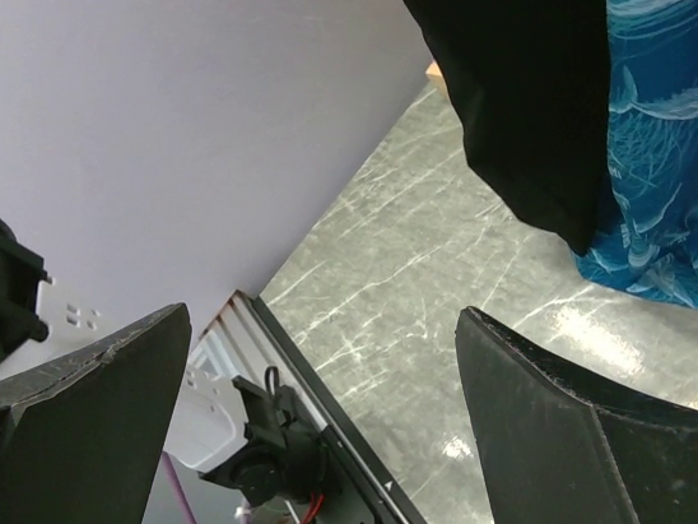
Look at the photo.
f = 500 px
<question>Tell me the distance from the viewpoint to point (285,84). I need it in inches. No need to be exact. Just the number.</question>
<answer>25</answer>
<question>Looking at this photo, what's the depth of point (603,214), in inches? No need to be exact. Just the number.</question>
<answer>16</answer>
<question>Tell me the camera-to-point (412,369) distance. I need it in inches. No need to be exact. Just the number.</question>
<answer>20</answer>
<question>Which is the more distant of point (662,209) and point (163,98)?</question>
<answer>point (163,98)</answer>
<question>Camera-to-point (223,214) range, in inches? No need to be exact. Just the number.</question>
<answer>26</answer>
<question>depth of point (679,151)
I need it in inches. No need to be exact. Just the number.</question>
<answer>10</answer>
